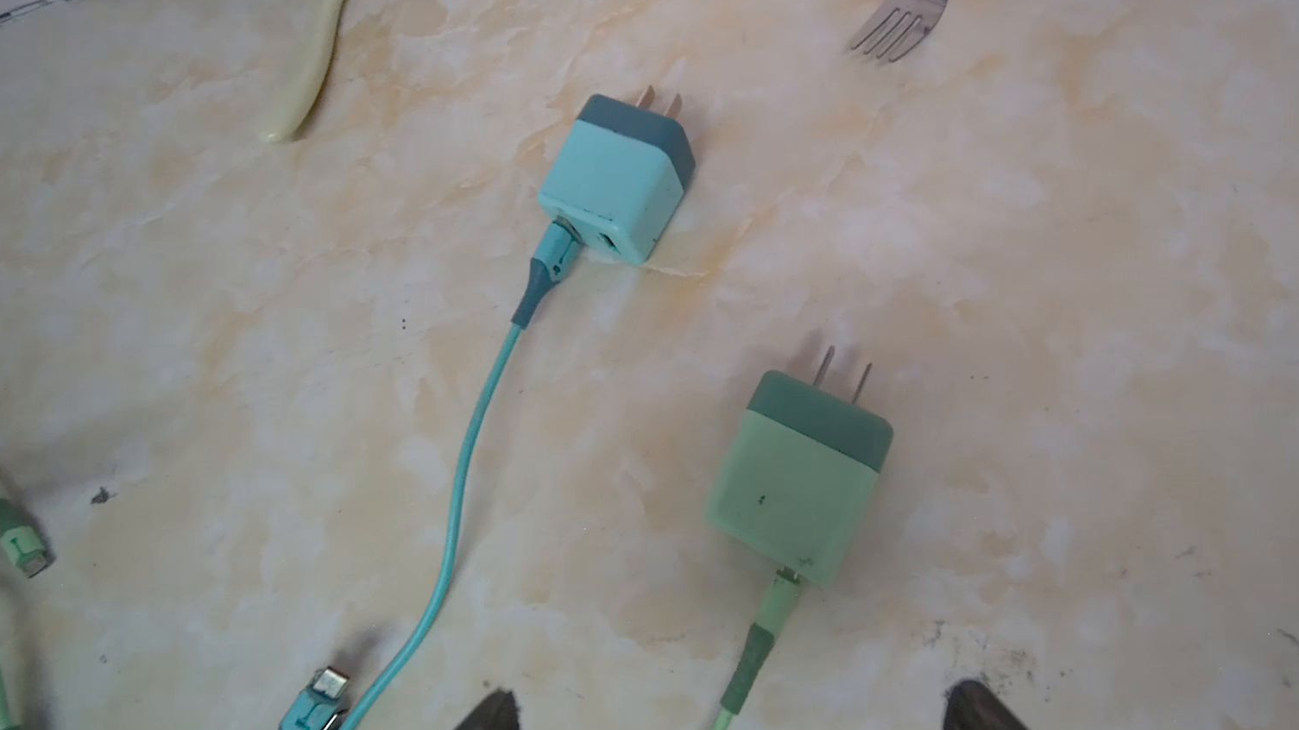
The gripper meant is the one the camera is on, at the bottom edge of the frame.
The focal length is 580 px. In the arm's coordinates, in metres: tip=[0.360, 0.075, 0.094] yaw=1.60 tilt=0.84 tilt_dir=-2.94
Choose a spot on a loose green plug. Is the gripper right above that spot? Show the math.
Loose green plug: at (801, 476)
Going straight down, the gripper lands at: (782, 671)
Gap right in the image ≈ 0.010 m
Gap up in the image ≈ 0.048 m
Image right, in the arm's axes = (cos(yaw), sin(yaw)) = (cos(1.60), sin(1.60)) = (-0.029, 1.000)
Image up, in the arm's axes = (-sin(yaw), cos(yaw)) = (-1.000, -0.029)
Move = gap right × image right + gap up × image up = 0.010 × (-0.029, 1.000) + 0.048 × (-1.000, -0.029) = (-0.048, 0.009) m
Target = tip + move = (0.360, 0.075) + (-0.048, 0.009) = (0.312, 0.084) m
Length of the move = √((-0.048)² + 0.009²) = 0.049 m
Lined up (within 0.02 m)? 0.049 ≥ 0.02, so no
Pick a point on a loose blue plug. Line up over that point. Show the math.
Loose blue plug: at (310, 714)
Going straight down, the gripper lands at: (782, 671)
Gap right in the image ≈ -0.141 m
Gap up in the image ≈ -0.011 m
Image right, in the arm's axes = (cos(yaw), sin(yaw)) = (cos(1.60), sin(1.60)) = (-0.029, 1.000)
Image up, in the arm's axes = (-sin(yaw), cos(yaw)) = (-1.000, -0.029)
Move = gap right × image right + gap up × image up = -0.141 × (-0.029, 1.000) + (-0.011) × (-1.000, -0.029) = (0.015, -0.141) m
Target = tip + move = (0.360, 0.075) + (0.015, -0.141) = (0.375, -0.066) m
Length of the move = √(0.015² + (-0.141)²) = 0.142 m
Already lined up (within 0.02 m)? 0.142 ≥ 0.02, so no
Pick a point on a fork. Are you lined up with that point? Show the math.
Fork: at (900, 10)
Going straight down, the gripper lands at: (782, 671)
Gap right in the image ≈ 0.058 m
Gap up in the image ≈ 0.225 m
Image right, in the arm's axes = (cos(yaw), sin(yaw)) = (cos(1.60), sin(1.60)) = (-0.029, 1.000)
Image up, in the arm's axes = (-sin(yaw), cos(yaw)) = (-1.000, -0.029)
Move = gap right × image right + gap up × image up = 0.058 × (-0.029, 1.000) + 0.225 × (-1.000, -0.029) = (-0.227, 0.051) m
Target = tip + move = (0.360, 0.075) + (-0.227, 0.051) = (0.133, 0.126) m
Length of the move = √((-0.227)² + 0.051²) = 0.233 m
Lined up (within 0.02 m)? 0.233 ≥ 0.02, so no
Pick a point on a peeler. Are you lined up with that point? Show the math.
Peeler: at (313, 10)
Going straight down, the gripper lands at: (782, 671)
Gap right in the image ≈ -0.224 m
Gap up in the image ≈ 0.286 m
Image right, in the arm's axes = (cos(yaw), sin(yaw)) = (cos(1.60), sin(1.60)) = (-0.029, 1.000)
Image up, in the arm's axes = (-sin(yaw), cos(yaw)) = (-1.000, -0.029)
Move = gap right × image right + gap up × image up = -0.224 × (-0.029, 1.000) + 0.286 × (-1.000, -0.029) = (-0.280, -0.232) m
Target = tip + move = (0.360, 0.075) + (-0.280, -0.232) = (0.080, -0.157) m
Length of the move = √((-0.280)² + (-0.232)²) = 0.364 m
Lined up (within 0.02 m)? 0.364 ≥ 0.02, so no
